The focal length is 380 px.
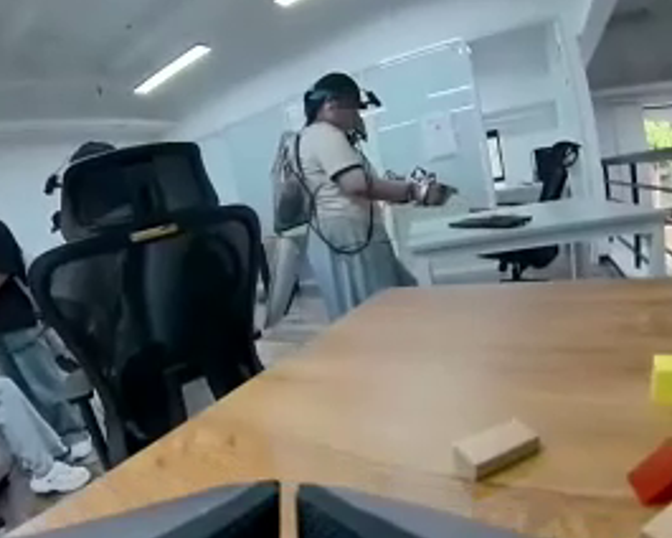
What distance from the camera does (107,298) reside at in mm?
694

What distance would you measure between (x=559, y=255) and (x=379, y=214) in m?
1.659

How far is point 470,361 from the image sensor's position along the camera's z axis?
17.11 inches

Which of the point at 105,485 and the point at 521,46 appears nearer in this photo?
the point at 105,485

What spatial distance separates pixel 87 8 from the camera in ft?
9.916

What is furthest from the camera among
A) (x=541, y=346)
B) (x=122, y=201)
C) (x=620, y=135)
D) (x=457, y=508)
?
(x=620, y=135)

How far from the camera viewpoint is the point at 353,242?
58.69 inches

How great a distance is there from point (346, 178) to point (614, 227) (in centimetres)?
100.8

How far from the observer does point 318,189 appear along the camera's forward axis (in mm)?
1523

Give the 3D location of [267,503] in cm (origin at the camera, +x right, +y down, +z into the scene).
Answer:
(-1.8, 6.5, 9.3)

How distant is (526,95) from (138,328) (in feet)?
14.032

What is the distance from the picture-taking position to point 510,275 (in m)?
2.749

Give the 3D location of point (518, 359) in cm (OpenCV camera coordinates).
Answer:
(21.0, 9.9, 41.3)

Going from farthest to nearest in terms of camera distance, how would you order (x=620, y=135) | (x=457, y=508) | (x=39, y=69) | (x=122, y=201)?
(x=620, y=135), (x=39, y=69), (x=122, y=201), (x=457, y=508)

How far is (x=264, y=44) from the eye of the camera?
4.262m

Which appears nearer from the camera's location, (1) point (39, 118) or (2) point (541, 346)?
(2) point (541, 346)

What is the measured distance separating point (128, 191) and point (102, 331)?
0.982 feet

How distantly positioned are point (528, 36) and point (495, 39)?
32.7 cm

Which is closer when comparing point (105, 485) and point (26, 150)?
point (105, 485)

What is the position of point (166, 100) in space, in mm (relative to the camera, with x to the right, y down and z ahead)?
(-2429, -2525, 5076)

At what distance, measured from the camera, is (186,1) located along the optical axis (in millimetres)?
3606

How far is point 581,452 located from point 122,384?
0.838 metres

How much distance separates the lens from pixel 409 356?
480 mm
